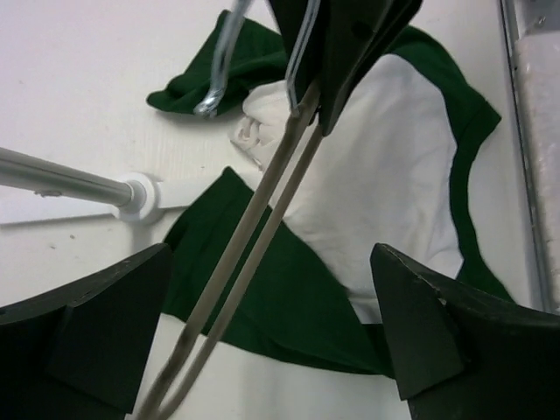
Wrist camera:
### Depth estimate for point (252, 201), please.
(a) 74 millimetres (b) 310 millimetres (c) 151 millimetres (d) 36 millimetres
(c)

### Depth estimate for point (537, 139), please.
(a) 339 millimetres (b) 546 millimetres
(a)

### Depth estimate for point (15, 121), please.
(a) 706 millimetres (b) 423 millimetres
(b)

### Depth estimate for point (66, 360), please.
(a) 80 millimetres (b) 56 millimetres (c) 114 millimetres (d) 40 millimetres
(a)

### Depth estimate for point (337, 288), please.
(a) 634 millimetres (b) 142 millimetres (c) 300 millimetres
(c)

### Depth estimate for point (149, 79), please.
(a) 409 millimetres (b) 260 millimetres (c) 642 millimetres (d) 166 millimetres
(a)

